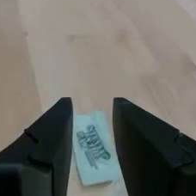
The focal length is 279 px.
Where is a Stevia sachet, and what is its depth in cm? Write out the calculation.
Position in the image: (94, 150)
Opposite edges: (87, 114), (101, 183)
Size in pixels = sqrt((101 - 87)**2 + (183 - 114)**2) = 70 px
Physical size ~ 5.9 cm
Distance from the camera = focal length * physical size / size in pixels = 279 * 5.9 / 70 = 23.5 cm
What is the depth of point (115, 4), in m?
0.384
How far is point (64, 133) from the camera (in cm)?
7.6
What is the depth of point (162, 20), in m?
0.379
